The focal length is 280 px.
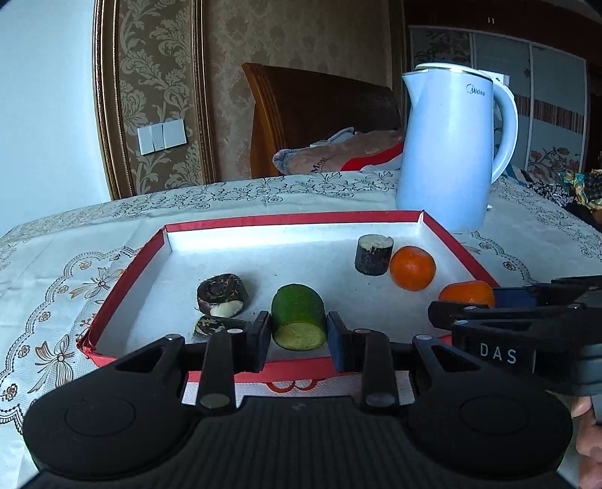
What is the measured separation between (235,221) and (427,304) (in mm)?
216

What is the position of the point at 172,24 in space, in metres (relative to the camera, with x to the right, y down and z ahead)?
(-0.416, -0.752, 0.640)

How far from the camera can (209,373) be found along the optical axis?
0.234ft

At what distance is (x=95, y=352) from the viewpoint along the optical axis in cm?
14.2

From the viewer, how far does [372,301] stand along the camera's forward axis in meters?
0.233

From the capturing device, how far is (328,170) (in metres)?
0.980

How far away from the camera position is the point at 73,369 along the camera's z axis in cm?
15.8

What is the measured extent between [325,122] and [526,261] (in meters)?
1.295

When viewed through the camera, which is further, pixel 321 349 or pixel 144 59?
pixel 144 59

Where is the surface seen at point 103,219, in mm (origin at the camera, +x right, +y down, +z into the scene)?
(-356, -56, 425)

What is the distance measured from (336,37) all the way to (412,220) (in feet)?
5.697

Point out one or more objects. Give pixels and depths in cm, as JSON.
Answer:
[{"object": "red-rimmed white tray", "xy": [124, 275], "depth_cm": 22.1}, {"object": "pale blue electric kettle", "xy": [448, 151], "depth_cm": 31.4}]

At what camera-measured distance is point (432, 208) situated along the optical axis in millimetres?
350

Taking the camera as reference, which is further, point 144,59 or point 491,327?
point 144,59

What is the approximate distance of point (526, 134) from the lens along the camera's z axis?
223.1 centimetres

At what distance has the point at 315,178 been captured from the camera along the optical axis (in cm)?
55.7

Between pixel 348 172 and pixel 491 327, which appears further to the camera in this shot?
pixel 348 172

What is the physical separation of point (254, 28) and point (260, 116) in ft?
1.479
